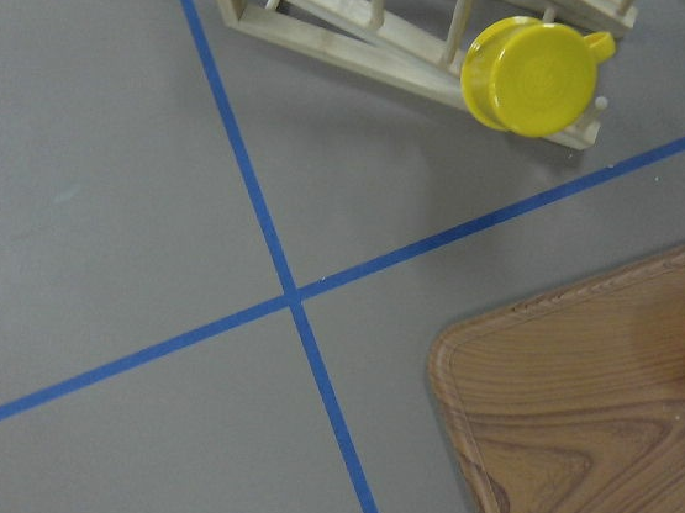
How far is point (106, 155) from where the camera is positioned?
0.469 m

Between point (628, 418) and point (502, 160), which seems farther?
point (502, 160)

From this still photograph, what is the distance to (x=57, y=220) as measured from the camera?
0.461 m

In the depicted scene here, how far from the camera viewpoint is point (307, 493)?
1.371ft

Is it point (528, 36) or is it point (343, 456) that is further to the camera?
point (343, 456)

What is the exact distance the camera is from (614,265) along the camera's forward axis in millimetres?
438

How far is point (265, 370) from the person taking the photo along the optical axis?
435 millimetres

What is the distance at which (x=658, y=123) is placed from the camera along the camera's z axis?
1.498ft

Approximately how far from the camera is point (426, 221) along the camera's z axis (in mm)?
450

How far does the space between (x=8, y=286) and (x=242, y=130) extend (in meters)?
0.223

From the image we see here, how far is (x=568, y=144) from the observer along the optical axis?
0.453 meters

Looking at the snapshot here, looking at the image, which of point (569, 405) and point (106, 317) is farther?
point (106, 317)

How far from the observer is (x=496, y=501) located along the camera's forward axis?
1.312 feet

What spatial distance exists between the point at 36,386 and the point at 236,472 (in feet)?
0.551

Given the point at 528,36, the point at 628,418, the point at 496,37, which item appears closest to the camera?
the point at 528,36

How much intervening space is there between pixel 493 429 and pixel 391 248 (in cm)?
15.2

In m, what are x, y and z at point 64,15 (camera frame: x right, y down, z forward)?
(-0.239, -0.208, 0.494)

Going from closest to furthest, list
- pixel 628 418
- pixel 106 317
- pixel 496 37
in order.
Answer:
pixel 496 37 → pixel 628 418 → pixel 106 317

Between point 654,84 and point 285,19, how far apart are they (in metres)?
0.305

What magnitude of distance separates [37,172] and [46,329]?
13.0 centimetres

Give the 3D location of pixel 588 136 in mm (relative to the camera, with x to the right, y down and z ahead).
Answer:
(189, -93, 440)

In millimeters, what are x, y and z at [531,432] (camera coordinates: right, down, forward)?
(135, 125, 407)

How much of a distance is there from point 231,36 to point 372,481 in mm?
374
